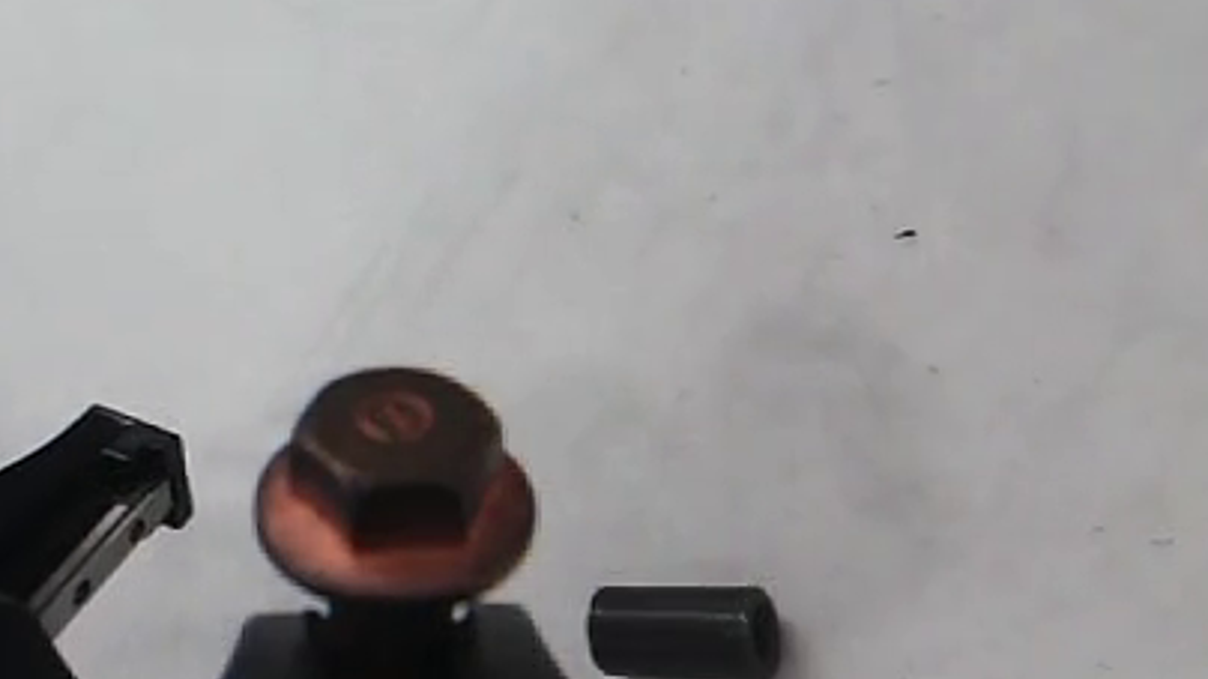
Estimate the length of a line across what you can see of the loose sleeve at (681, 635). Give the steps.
Actual size ≈ 3.7 cm
Edge pixels: (587, 635), (781, 635)
Apparent size = 781 - 587 = 194 px
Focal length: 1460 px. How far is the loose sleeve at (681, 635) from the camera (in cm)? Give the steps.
Depth = focal length * actual size / apparent size = 1460 * 3.7 / 194 = 27.8 cm
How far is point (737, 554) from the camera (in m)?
0.300
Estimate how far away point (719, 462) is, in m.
0.311
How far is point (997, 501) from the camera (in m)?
0.277
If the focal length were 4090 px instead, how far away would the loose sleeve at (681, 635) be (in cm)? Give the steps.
Depth = focal length * actual size / apparent size = 4090 * 3.7 / 194 = 78.0 cm
